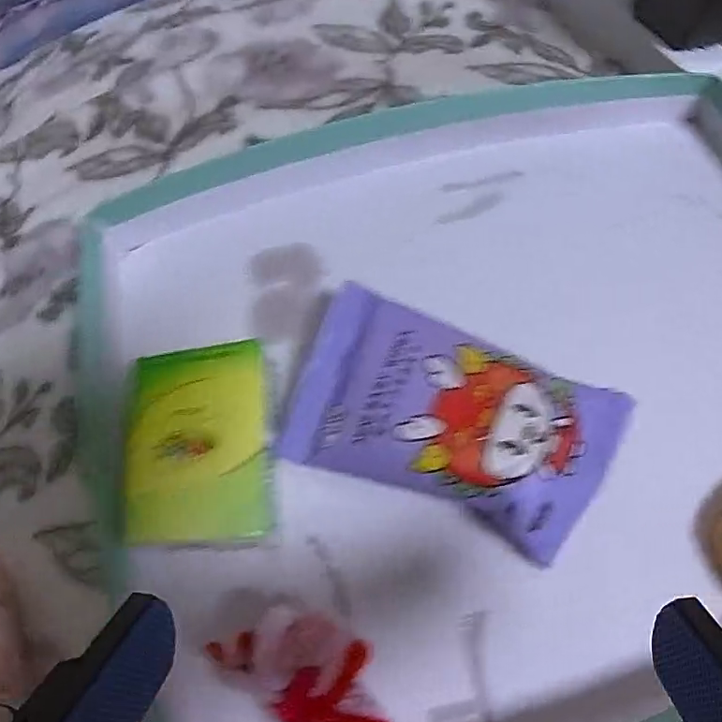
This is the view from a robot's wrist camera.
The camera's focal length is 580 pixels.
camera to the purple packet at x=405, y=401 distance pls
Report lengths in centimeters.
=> 17.5 centimeters.
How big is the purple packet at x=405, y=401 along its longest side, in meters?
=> 0.101 meters.
